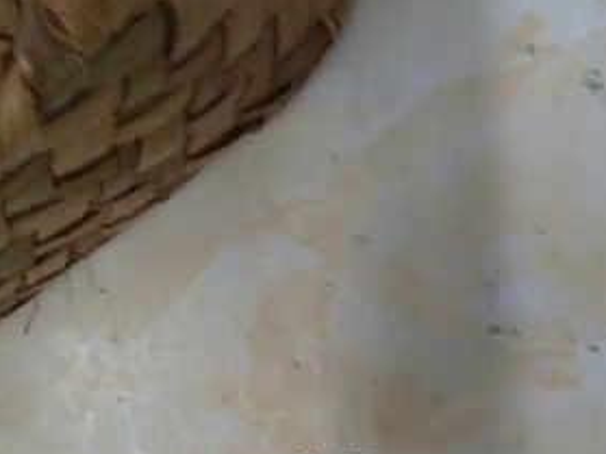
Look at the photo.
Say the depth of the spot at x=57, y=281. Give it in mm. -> Approximately 169 mm.
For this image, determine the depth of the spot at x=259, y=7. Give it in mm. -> It's 118 mm away.
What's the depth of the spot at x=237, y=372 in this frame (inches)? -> Roughly 6.4 in from the viewpoint.
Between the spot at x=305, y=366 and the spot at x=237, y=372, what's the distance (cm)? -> My estimate is 1.2 cm.
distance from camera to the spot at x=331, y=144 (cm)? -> 15.3 cm, roughly.
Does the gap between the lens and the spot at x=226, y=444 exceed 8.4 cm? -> Yes
